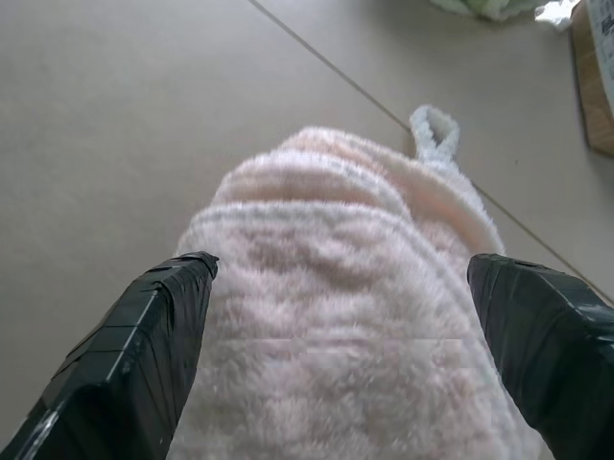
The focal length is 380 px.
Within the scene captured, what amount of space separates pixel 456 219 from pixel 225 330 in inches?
3.80

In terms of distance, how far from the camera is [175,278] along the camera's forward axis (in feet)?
0.26

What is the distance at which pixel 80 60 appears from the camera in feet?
0.68

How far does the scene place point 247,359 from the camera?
9.0 centimetres

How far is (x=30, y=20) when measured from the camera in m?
0.21

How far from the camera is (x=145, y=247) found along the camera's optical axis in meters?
0.17

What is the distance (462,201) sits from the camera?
14.3cm

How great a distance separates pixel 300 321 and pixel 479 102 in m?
0.22

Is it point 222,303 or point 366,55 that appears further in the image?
point 366,55

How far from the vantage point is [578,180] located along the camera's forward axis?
0.793ft

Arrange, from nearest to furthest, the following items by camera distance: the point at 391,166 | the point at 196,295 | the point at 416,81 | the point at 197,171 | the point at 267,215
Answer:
1. the point at 196,295
2. the point at 267,215
3. the point at 391,166
4. the point at 197,171
5. the point at 416,81

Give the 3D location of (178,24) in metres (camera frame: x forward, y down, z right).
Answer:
(0.230, -0.125, -0.073)

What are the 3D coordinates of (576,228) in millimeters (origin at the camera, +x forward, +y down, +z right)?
(225, 0, 168)

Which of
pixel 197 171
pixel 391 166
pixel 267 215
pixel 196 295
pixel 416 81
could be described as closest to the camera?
pixel 196 295

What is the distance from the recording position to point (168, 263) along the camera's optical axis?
0.09 meters

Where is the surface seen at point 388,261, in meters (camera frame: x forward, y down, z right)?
(0.110, 0.009, 0.026)

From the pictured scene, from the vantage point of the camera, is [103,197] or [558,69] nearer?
[103,197]

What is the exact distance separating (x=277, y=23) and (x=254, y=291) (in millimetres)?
211

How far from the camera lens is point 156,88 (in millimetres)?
208

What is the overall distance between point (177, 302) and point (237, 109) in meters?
0.16

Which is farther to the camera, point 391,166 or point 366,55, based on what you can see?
point 366,55

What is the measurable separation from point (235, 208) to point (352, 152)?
58 mm

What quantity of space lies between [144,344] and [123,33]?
22.0 cm
